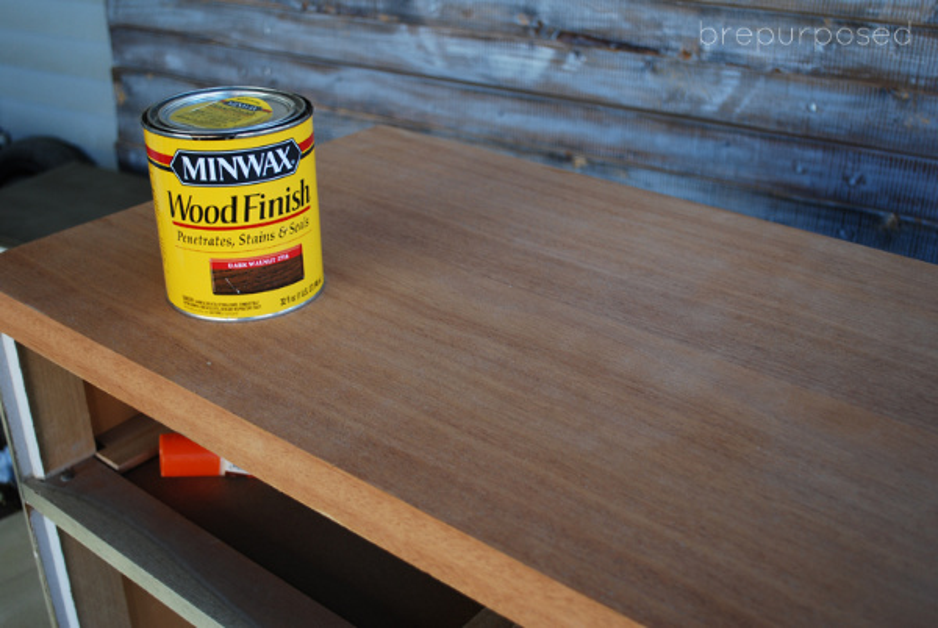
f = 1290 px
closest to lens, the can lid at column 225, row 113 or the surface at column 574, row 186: can lid at column 225, row 113
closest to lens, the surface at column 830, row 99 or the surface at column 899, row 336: surface at column 899, row 336
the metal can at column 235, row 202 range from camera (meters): 0.774
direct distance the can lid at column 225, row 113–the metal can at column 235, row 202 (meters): 0.063
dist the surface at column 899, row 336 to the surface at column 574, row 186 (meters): 0.306
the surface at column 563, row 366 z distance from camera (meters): 0.783
